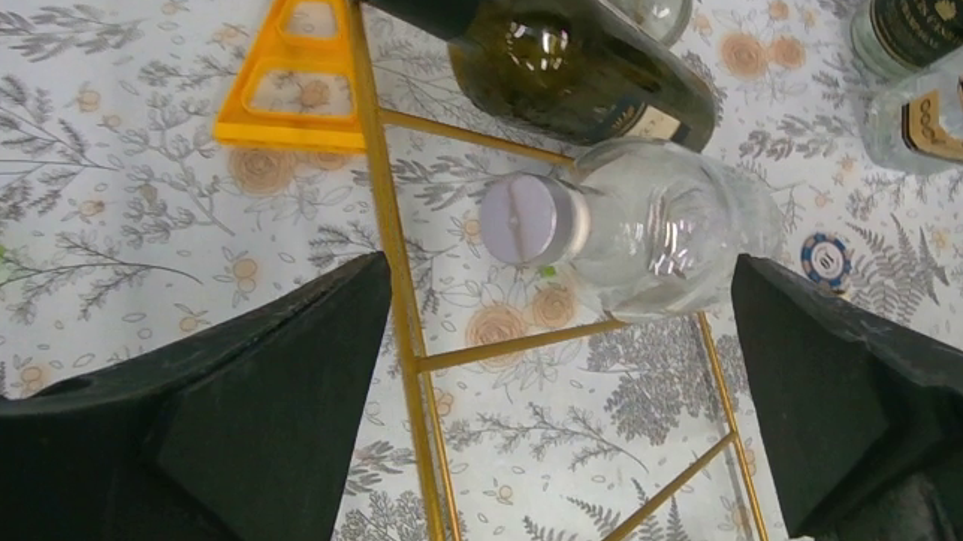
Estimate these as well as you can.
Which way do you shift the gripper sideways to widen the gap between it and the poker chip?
Left.
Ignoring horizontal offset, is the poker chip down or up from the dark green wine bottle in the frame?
Down.
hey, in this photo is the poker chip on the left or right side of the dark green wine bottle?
Right.
